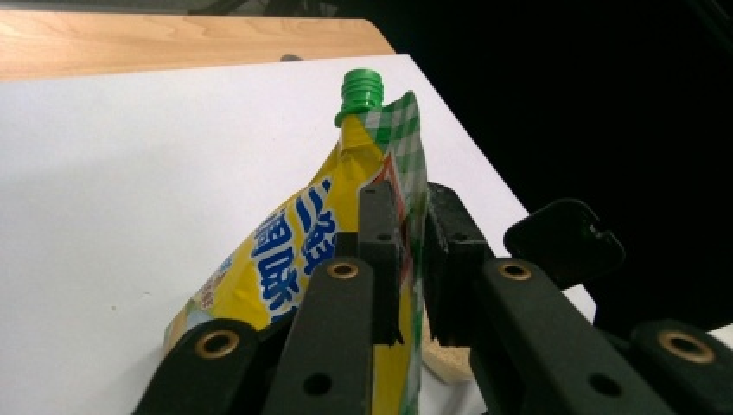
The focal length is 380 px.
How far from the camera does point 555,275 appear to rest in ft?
1.038

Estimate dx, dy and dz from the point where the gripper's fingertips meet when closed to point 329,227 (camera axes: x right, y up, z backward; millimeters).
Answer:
(-23, -5, -25)

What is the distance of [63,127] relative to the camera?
0.794ft

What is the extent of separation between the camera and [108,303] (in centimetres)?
21.0

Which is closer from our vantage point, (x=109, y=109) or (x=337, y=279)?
(x=337, y=279)

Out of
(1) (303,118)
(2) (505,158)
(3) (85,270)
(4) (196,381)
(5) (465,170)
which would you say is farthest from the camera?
(2) (505,158)

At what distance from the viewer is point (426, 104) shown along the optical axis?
567 millimetres

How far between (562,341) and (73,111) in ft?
1.021

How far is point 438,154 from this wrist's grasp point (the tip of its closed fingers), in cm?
42.1

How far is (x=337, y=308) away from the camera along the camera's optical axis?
0.063 m

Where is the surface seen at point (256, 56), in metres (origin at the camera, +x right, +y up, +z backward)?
(-0.124, 0.171, -0.422)

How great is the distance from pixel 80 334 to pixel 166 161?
0.417 ft

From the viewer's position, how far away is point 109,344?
202mm

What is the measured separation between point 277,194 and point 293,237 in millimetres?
177

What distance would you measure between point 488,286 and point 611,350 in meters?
0.022

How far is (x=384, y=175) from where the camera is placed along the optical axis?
0.111 metres

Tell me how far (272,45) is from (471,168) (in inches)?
12.51

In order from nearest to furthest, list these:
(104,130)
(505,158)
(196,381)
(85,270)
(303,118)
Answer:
(196,381) → (85,270) → (104,130) → (303,118) → (505,158)

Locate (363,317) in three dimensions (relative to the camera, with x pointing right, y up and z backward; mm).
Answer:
(0, -18, -61)

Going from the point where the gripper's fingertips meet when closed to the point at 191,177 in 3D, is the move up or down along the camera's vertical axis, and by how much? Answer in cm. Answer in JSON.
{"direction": "up", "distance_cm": 2.5}

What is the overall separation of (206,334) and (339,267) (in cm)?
2.7

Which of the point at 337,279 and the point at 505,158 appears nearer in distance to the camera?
the point at 337,279

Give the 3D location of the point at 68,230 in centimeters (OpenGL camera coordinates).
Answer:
(-17.3, -1.3, -21.6)

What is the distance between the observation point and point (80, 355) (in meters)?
0.192

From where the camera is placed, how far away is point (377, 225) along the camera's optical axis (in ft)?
0.281

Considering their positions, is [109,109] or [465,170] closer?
[109,109]

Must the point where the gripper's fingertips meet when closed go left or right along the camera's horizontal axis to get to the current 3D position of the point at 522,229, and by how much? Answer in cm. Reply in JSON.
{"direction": "right", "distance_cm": 12.0}
